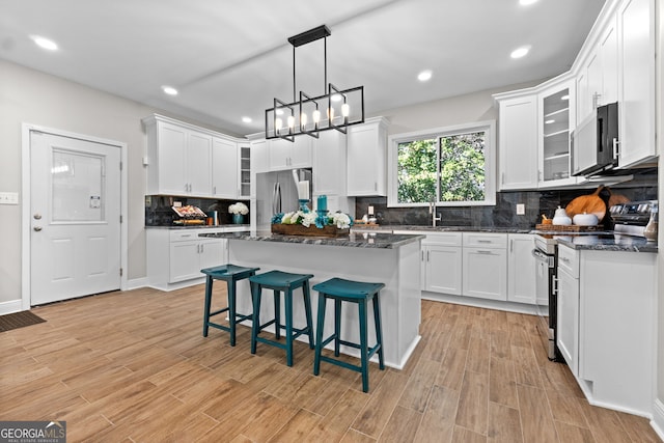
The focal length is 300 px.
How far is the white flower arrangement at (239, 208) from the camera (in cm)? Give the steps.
Opposite edges: (228, 207), (248, 209)
True size: about 38.9 cm
Size in pixels = sqrt((248 - 228)^2 + (209 - 207)^2) = 20 px
Distance from the camera = focal length * true size / size in pixels = 300 * 38.9 / 20 = 583.5 cm
